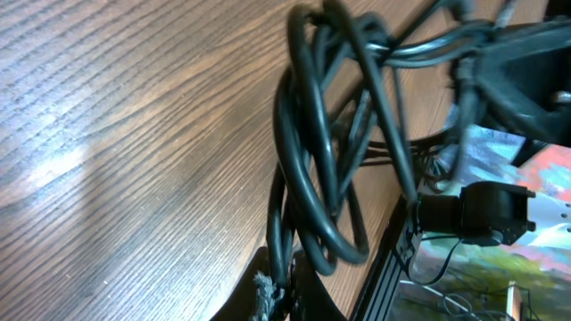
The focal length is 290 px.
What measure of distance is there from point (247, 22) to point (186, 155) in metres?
0.154

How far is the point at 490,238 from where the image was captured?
38.7cm

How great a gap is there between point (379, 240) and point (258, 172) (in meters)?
0.265

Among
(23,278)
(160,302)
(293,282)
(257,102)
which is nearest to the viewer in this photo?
(293,282)

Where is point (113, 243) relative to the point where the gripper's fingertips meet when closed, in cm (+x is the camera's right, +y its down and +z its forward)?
(-12.0, 2.4, 10.6)

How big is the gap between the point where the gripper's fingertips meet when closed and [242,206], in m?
0.190

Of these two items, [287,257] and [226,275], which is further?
[226,275]

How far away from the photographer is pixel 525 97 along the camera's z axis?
0.163 metres

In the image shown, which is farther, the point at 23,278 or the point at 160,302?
the point at 160,302

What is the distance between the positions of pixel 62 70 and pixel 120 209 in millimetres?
99

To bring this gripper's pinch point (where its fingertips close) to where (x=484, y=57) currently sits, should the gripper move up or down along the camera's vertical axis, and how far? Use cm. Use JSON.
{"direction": "up", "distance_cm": 8.9}

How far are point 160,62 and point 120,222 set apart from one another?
0.127m

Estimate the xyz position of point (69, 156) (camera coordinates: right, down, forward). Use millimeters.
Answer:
(-141, -3, 186)

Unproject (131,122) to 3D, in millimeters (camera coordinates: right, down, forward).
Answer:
(-115, -28, 214)

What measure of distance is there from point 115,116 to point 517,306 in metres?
1.682

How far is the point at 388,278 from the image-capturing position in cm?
43.4

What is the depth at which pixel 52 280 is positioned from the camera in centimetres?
17.7

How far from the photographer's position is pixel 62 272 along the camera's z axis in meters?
0.181

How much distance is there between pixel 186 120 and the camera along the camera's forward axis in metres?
0.244

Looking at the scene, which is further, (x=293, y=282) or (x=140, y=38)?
(x=140, y=38)

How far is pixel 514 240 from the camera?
1.249 feet

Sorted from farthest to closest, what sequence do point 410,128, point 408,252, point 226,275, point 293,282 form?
point 410,128
point 408,252
point 226,275
point 293,282

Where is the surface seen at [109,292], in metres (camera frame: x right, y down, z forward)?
(-0.122, 0.091, 0.198)

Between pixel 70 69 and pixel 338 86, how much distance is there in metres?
0.305

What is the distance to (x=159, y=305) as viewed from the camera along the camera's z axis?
0.221 meters

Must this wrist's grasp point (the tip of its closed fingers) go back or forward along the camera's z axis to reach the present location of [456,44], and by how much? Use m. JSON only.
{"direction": "forward", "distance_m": 0.047}

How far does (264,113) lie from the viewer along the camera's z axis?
0.306 metres
